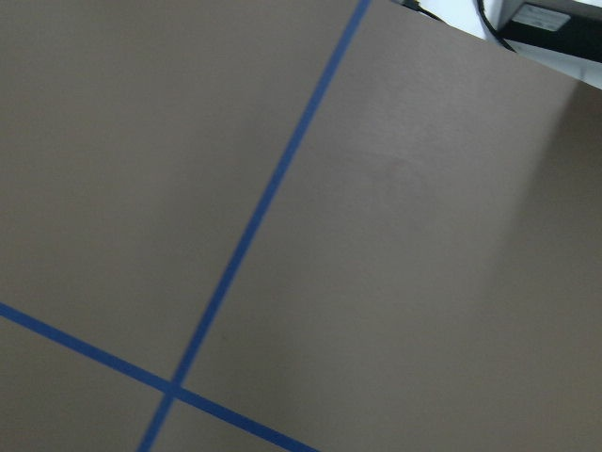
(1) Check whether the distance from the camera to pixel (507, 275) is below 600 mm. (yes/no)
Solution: yes
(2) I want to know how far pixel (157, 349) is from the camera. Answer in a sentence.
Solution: Looking through the camera, pixel (157, 349) is about 370 mm away.
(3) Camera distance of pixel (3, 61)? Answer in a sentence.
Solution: Along the camera's viewing axis, pixel (3, 61) is 396 mm out.
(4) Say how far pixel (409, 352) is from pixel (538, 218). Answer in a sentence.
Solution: Pixel (538, 218) lies at a distance from pixel (409, 352) of about 165 mm.
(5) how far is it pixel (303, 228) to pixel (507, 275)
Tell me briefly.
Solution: Straight-line distance, pixel (303, 228) to pixel (507, 275): 183 mm.
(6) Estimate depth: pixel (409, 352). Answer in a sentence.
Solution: The depth at pixel (409, 352) is 373 mm.
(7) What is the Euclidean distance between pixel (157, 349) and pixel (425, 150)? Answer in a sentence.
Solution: The 3D distance between pixel (157, 349) and pixel (425, 150) comes to 292 mm.
